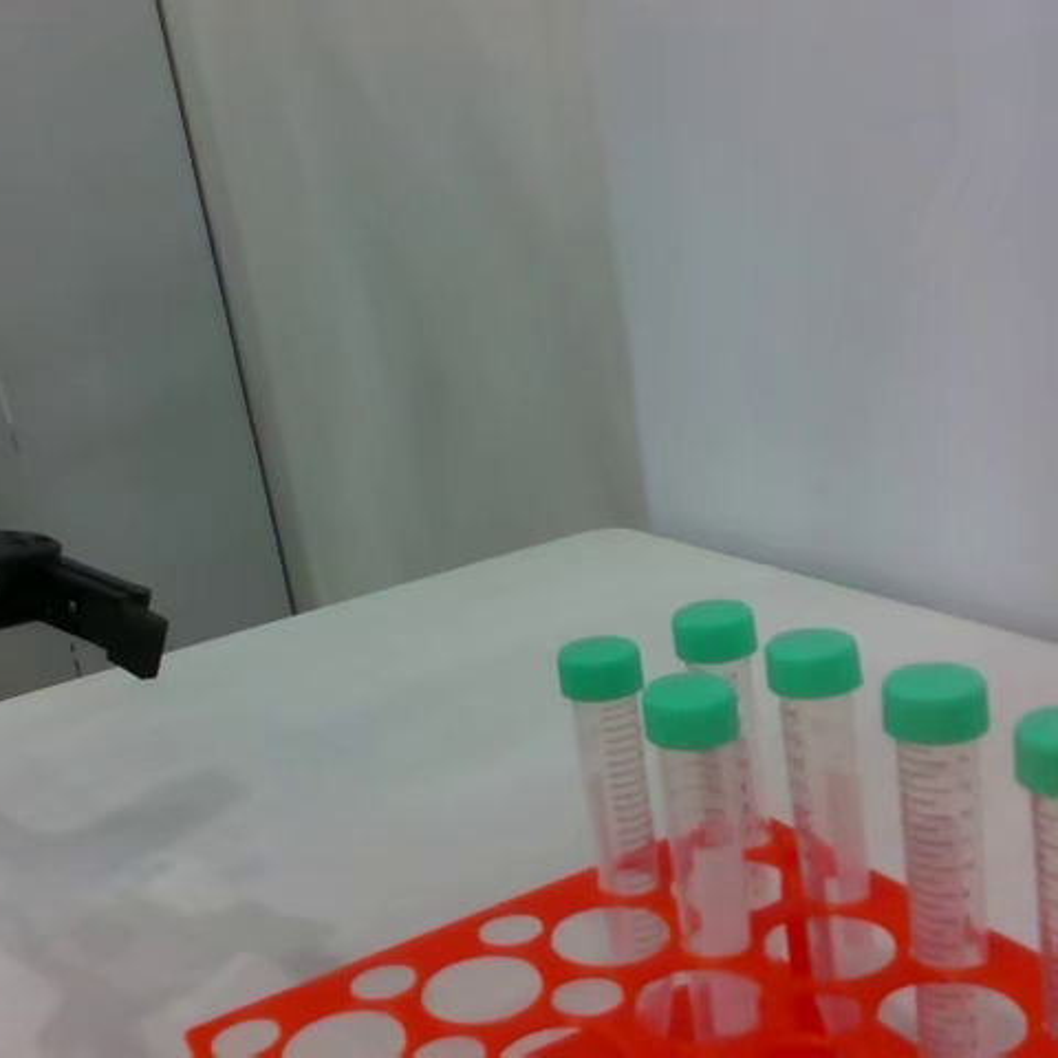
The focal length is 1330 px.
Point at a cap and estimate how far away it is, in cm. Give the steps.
Location: (693, 706)
Edges: (644, 711), (737, 711)
Size in the image = 737 - 644 = 93 px
Physical size ≈ 2.1 cm
Depth = focal length * physical size / size in the image = 1330 * 2.1 / 93 = 30.0 cm
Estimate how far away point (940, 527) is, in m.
0.670
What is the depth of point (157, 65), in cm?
179.0
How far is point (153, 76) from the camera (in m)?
1.792
